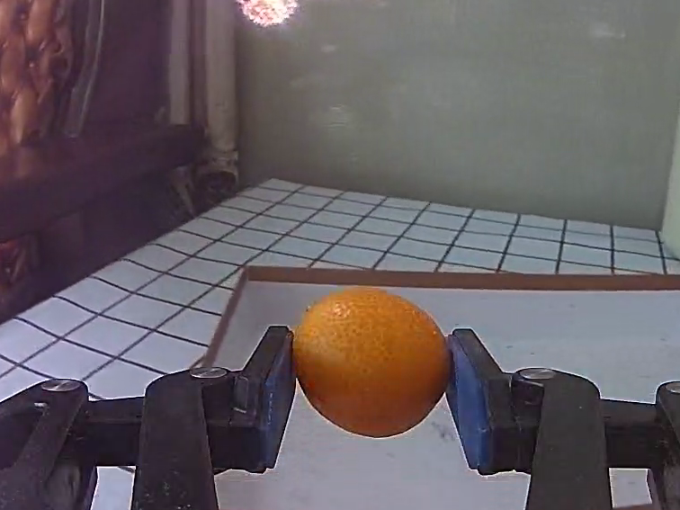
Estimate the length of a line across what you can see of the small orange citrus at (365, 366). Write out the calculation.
Actual size ≈ 2.9 cm
Endpoints: (333, 423), (405, 299)
Size in pixels = √((405 - 333)² + (423 - 299)²) = 143 px
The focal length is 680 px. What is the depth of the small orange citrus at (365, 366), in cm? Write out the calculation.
Distance from the camera = focal length × actual size / size in pixels = 680 × 2.9 / 143 = 13.8 cm
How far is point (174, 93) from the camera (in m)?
0.76
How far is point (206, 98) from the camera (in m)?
0.76
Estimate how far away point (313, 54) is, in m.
0.76
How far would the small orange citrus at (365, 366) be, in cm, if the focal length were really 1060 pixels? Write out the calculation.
Distance from the camera = focal length × actual size / size in pixels = 1060 × 2.9 / 143 = 21.5 cm
